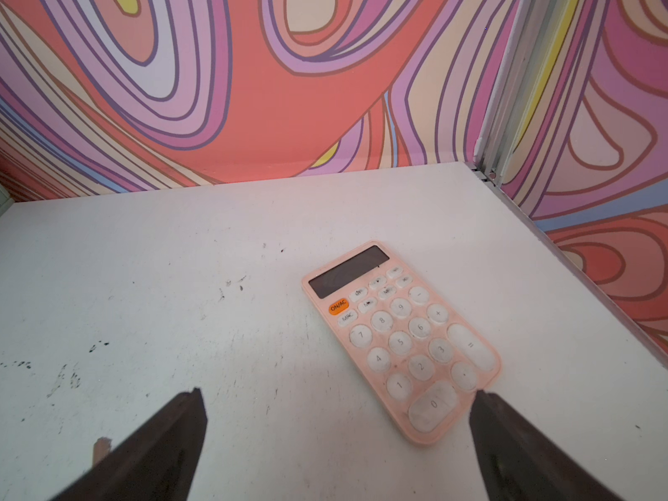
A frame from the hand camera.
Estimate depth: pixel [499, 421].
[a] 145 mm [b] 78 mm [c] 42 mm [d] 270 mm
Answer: b
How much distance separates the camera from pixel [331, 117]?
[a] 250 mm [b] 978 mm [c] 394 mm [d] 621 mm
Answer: c
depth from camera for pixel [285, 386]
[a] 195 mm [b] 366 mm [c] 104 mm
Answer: a
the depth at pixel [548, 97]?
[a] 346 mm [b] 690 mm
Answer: a
